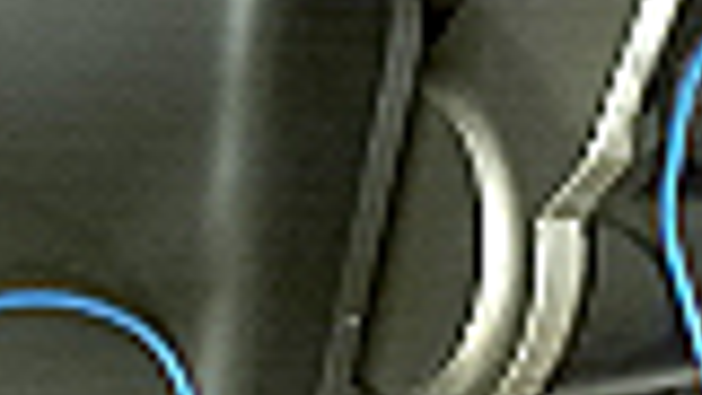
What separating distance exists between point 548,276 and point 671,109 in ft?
0.180

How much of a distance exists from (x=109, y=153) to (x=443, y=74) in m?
0.101

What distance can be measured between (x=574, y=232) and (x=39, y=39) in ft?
0.509

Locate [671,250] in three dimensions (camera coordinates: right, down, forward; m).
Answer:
(0.096, 0.016, 0.225)

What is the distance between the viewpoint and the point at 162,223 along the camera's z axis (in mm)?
251

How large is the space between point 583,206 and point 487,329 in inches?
1.72

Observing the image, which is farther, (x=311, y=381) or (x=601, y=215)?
(x=311, y=381)

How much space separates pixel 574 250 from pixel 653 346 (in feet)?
0.195

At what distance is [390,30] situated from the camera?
23.4 cm

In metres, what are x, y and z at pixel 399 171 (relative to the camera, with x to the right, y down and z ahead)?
(0.016, -0.008, 0.251)

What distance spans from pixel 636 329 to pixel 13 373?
0.181 meters

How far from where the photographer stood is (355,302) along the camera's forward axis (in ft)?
0.827

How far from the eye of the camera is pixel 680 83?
0.185 meters

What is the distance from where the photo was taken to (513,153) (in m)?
0.215

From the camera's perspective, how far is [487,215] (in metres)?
0.216

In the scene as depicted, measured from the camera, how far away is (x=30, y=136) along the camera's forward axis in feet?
0.753

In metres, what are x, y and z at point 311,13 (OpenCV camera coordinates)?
(-0.012, -0.058, 0.250)

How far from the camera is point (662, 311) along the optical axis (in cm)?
23.7

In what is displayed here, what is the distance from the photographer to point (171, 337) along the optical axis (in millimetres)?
257
